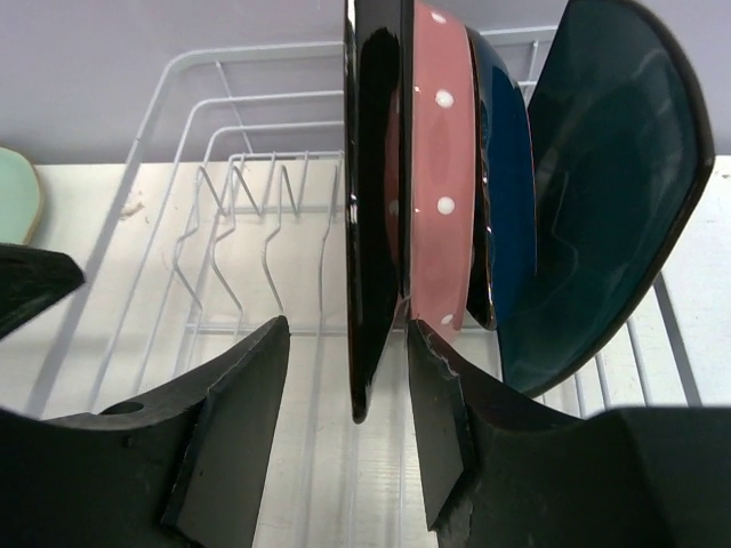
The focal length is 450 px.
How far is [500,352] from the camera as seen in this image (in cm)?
27.5

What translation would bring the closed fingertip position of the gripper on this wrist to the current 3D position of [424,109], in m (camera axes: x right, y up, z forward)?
(0.028, 0.081, 0.018)

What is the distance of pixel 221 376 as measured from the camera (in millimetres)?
93

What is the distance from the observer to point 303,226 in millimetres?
373

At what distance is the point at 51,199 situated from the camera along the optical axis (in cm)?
41.3

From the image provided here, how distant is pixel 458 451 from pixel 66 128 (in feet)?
1.55

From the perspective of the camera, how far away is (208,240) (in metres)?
0.38

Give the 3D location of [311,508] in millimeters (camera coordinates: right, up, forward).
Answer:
(-34, -143, 279)

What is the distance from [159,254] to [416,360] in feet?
1.03

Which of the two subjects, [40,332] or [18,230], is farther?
[18,230]

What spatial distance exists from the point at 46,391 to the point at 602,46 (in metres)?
0.32

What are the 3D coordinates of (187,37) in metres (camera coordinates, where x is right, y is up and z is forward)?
(-0.130, 0.178, 0.323)

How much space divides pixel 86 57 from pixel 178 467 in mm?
393

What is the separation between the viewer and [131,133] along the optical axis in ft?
1.34

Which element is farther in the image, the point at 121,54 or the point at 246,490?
the point at 121,54

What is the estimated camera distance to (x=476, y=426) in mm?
67

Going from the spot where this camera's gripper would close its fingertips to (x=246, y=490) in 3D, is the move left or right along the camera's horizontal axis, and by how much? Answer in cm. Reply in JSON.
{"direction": "left", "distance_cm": 2.0}

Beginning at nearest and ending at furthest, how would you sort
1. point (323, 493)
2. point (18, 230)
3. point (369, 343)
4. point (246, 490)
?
point (246, 490) → point (369, 343) → point (323, 493) → point (18, 230)

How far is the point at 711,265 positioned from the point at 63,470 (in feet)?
1.32

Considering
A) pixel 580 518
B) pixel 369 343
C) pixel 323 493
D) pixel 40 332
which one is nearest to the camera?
pixel 580 518

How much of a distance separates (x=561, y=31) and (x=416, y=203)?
0.17 metres

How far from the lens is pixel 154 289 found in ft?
1.18

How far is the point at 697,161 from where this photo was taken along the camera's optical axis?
0.14m

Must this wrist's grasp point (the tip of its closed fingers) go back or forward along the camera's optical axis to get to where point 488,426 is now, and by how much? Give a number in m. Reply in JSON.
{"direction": "back", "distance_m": 0.086}

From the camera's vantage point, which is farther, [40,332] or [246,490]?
[40,332]

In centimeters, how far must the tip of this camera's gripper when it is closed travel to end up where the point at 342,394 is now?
17.2

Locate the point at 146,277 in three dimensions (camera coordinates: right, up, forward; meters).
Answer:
(-0.180, 0.002, 0.366)
